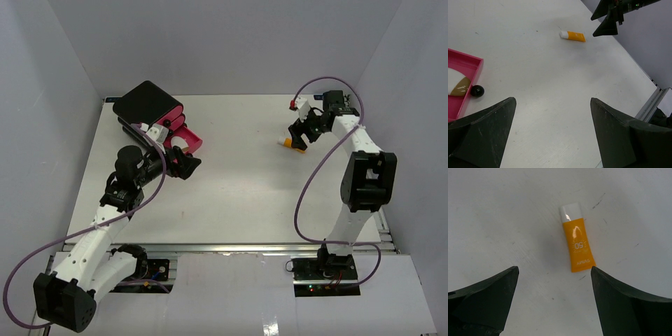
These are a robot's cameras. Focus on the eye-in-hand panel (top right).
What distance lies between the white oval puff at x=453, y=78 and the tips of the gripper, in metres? 0.283
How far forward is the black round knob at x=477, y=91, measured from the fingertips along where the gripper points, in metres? 0.109
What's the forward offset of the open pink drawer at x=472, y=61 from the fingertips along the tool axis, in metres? 0.195
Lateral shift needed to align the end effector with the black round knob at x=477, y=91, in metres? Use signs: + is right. -0.183
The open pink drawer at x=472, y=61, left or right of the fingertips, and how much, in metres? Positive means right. -0.223
